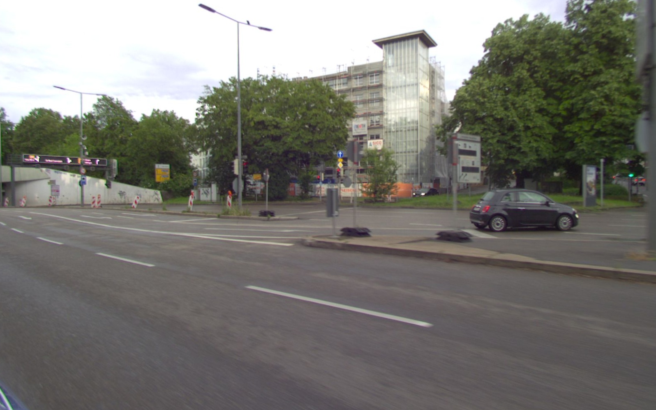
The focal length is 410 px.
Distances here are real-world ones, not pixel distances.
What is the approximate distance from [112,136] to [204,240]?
65821 mm

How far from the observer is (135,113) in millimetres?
74791

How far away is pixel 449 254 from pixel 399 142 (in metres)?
53.9

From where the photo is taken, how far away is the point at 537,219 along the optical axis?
1395 centimetres

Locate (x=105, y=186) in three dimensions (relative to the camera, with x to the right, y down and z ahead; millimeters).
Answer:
(-35063, -2871, 64207)

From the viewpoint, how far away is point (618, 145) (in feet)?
99.4

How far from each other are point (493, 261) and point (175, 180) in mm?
58050

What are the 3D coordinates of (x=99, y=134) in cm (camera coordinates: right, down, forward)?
(-4248, -1272, 7555)

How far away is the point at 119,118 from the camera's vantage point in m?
72.4

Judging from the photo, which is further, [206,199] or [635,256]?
[206,199]

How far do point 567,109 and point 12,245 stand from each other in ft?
126

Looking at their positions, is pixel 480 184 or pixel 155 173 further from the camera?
pixel 155 173

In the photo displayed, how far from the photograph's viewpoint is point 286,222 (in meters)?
21.2

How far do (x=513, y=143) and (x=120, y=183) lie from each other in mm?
59355

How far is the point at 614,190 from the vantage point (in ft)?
164

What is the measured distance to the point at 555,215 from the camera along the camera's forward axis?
13862mm

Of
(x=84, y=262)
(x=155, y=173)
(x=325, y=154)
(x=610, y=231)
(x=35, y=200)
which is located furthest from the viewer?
(x=35, y=200)

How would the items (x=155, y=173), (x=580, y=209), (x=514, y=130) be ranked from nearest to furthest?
1. (x=580, y=209)
2. (x=514, y=130)
3. (x=155, y=173)

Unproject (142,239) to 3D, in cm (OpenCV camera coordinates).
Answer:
(-603, 108, 1332)

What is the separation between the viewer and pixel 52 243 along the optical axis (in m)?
12.7

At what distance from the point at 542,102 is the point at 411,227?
79.9 ft

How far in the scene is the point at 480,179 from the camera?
97.9 feet
